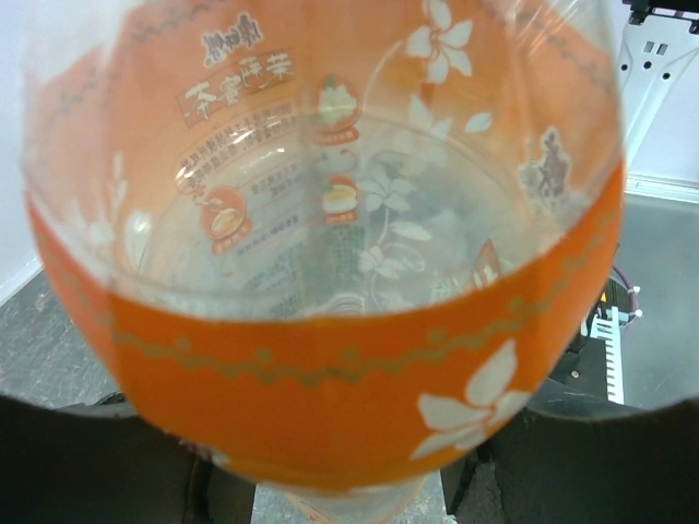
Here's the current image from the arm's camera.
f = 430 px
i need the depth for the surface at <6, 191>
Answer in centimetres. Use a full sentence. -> The range from the camera to the surface at <6, 191> is 63.3 centimetres.
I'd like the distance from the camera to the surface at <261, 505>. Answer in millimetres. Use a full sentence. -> The depth of the surface at <261, 505> is 426 millimetres.
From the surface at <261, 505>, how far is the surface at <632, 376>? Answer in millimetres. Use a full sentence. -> The 3D distance between the surface at <261, 505> and the surface at <632, 376> comes to 441 millimetres.
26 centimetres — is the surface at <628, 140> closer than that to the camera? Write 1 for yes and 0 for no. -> 0
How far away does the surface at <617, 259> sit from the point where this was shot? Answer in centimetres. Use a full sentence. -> The distance between the lens and the surface at <617, 259> is 62.4 centimetres.
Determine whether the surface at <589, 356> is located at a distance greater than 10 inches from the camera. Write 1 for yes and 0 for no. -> 1
